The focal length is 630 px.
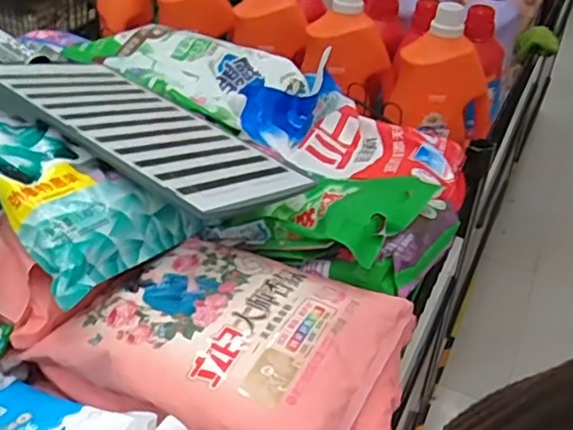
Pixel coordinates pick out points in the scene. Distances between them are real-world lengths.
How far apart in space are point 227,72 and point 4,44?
320mm

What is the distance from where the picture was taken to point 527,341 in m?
2.05

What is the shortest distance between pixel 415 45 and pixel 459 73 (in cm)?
10.7

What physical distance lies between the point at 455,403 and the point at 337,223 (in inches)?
43.95

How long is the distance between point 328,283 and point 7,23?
2.31m

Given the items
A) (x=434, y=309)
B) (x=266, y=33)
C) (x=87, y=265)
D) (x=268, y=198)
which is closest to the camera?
(x=87, y=265)

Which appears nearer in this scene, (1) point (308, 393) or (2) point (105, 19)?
(1) point (308, 393)

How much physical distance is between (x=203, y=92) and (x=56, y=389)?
46.1 centimetres

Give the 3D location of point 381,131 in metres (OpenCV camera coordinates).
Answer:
(0.158, -0.139, 1.047)

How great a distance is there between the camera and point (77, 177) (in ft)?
2.24

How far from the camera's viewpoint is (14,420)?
567 mm

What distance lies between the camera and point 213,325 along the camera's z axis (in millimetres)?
622

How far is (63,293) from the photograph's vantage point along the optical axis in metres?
0.61

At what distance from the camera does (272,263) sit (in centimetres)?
74.0

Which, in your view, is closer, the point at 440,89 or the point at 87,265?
the point at 87,265

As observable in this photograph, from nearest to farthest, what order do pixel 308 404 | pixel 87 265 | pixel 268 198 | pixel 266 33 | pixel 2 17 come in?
pixel 308 404 → pixel 87 265 → pixel 268 198 → pixel 266 33 → pixel 2 17

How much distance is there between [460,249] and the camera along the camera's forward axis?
115.0 cm

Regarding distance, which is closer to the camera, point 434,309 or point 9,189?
point 9,189

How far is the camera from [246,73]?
3.335 feet

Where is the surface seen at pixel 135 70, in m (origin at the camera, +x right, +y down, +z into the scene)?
(-0.227, -0.217, 0.966)

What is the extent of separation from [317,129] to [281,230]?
329mm

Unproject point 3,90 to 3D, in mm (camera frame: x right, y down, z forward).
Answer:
(-342, -150, 784)

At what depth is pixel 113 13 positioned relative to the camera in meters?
1.37
